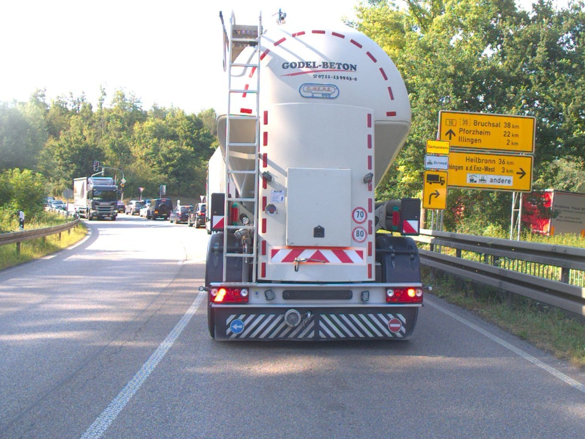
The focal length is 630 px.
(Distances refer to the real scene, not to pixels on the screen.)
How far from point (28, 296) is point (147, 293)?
204 centimetres

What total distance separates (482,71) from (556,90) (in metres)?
3.26

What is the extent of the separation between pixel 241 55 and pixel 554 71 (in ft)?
65.0

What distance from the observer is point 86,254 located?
21.9 metres

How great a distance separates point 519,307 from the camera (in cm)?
940

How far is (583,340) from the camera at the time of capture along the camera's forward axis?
7.25 meters

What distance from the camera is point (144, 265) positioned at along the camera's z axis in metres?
17.6

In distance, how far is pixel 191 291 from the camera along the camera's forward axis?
40.1 feet

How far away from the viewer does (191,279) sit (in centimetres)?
1429

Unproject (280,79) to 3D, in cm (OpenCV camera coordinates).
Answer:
(-14, -156, 740)

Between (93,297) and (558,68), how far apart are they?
66.3 ft

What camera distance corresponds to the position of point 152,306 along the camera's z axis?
10.2 meters

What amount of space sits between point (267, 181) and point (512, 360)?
3258 mm

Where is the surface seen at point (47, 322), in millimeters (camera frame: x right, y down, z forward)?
(-3325, 1338, 8784)

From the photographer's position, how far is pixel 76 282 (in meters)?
13.6

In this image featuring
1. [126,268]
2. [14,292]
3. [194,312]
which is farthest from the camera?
[126,268]

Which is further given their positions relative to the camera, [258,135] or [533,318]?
[533,318]

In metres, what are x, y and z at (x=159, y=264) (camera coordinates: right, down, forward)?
(-3.78, 1.22, 18.18)

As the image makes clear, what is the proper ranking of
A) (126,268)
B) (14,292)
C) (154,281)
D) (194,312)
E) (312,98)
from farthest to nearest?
(126,268) → (154,281) → (14,292) → (194,312) → (312,98)

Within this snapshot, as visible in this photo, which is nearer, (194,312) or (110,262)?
(194,312)

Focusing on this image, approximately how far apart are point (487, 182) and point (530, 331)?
10.2m

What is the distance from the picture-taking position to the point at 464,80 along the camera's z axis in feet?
76.8

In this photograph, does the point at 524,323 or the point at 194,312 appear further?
the point at 194,312
